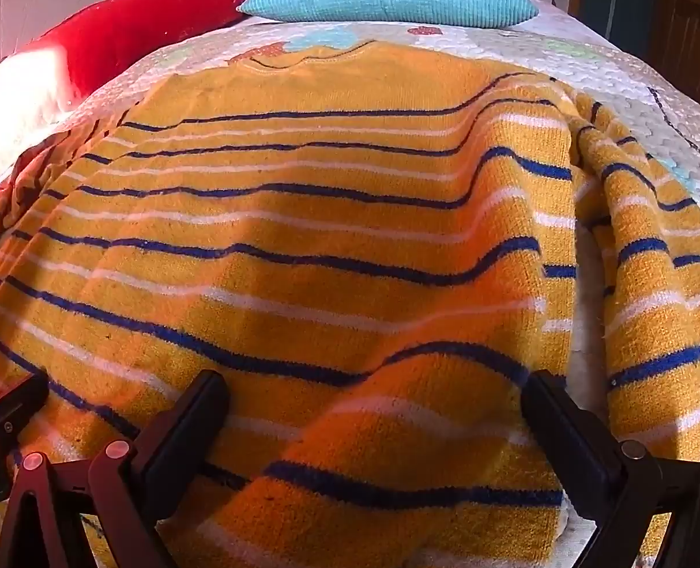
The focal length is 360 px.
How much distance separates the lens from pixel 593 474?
0.192ft

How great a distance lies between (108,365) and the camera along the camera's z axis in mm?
114

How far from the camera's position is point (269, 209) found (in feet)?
0.519

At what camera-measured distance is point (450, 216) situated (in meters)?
0.142

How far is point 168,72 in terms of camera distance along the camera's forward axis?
386 millimetres

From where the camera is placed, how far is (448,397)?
8.7 cm

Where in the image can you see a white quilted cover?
(697,117)

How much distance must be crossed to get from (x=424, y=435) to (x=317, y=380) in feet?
0.132

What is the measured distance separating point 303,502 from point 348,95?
0.239 m

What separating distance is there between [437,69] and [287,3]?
0.348m

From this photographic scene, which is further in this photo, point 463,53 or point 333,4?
point 333,4

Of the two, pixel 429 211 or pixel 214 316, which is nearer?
pixel 214 316

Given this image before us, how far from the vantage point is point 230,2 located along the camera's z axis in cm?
58.8

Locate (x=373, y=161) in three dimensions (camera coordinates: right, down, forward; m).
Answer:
(0.011, -0.063, 0.173)

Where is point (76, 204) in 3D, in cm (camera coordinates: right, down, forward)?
(-19.8, -5.4, 19.4)

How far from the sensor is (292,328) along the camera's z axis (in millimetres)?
122

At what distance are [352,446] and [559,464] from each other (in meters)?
0.055

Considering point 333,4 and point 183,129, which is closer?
point 183,129
